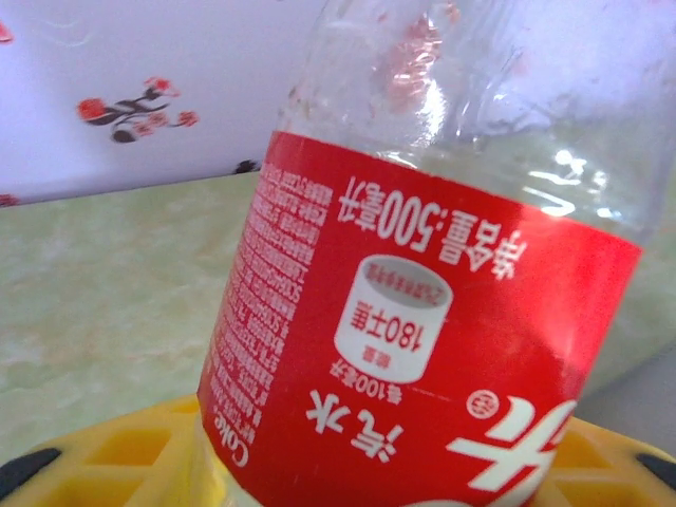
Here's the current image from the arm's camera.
- camera depth of point (48,78): 0.391 metres
- point (147,161) camera distance: 0.495 metres
- depth reading for point (5,240): 0.459 metres
- point (611,277) compared to point (255,76), nearer: Point (611,277)
